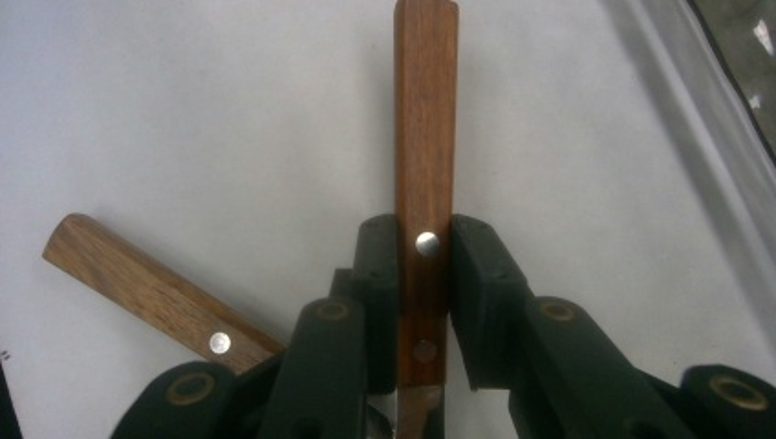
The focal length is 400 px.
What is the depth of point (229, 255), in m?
0.124
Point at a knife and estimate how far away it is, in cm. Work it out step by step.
Position in the image: (425, 163)
Edges: (398, 219), (449, 219)
Span in pixels = 449 − 398 = 51 px
Physical span ≈ 1.1 cm
Distance from the camera = focal length × physical span ÷ span in pixels = 400 × 1.1 ÷ 51 = 8.6 cm
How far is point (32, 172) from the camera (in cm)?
12.8
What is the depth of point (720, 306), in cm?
11.8
